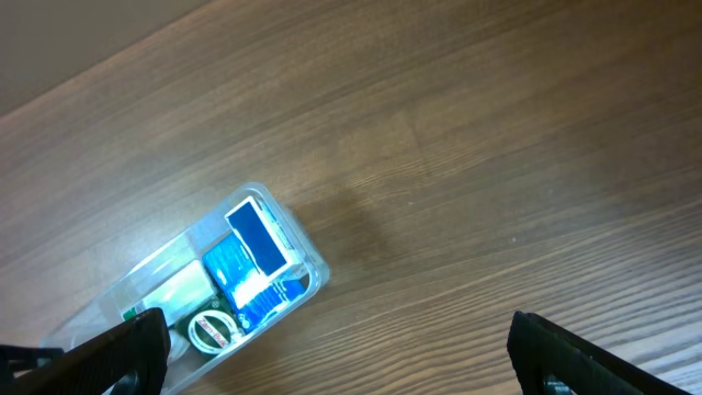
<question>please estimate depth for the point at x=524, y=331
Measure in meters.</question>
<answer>0.088 meters</answer>
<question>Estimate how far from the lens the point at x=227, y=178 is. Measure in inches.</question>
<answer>18.9 inches</answer>
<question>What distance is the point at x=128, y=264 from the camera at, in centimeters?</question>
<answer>49.0 centimeters</answer>
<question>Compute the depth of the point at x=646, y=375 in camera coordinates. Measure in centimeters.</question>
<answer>6.1 centimeters</answer>
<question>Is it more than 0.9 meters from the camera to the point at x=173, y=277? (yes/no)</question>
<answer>no</answer>
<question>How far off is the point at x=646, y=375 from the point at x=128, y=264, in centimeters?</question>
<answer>56.1 centimeters</answer>
